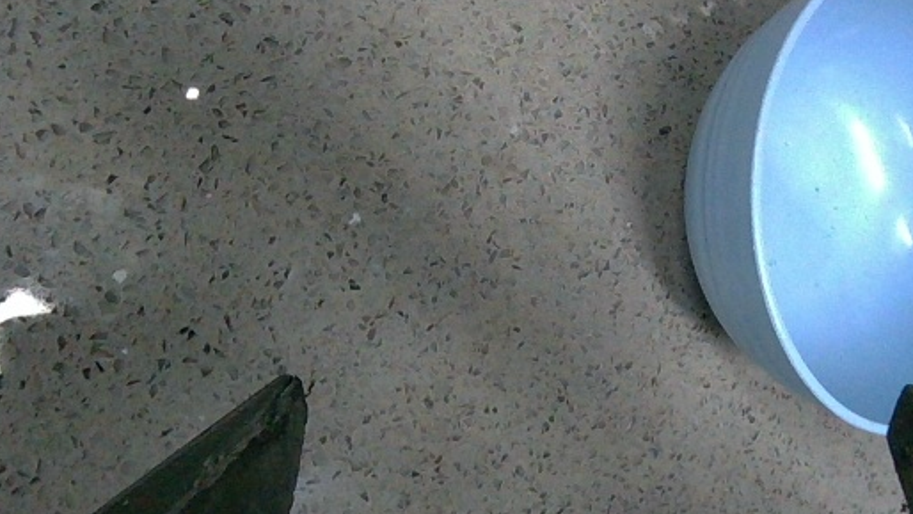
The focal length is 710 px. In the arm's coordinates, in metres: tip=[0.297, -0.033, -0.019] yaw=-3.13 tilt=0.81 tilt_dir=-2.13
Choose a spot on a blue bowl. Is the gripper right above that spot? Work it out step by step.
Blue bowl: pixel (869, 178)
Spot straight below the gripper: (391, 387)
Gap right in the image ≈ 0.168 m
Gap up in the image ≈ 0.076 m
Image right, in the arm's axes = (cos(yaw), sin(yaw)) = (cos(-3.13), sin(-3.13)) = (-1.000, -0.012)
Image up, in the arm's axes = (-sin(yaw), cos(yaw)) = (0.012, -1.000)
Move = gap right * image right + gap up * image up = 0.168 * (-1.000, -0.012) + 0.076 * (0.012, -1.000) = (-0.167, -0.078) m
Target = tip + move = (0.297, -0.033) + (-0.167, -0.078) = (0.130, -0.111) m
Length of the move = sqrt((-0.167)^2 + (-0.078)^2) = 0.184 m
Lined up (within 0.02 m)? 0.184 >= 0.02, so no
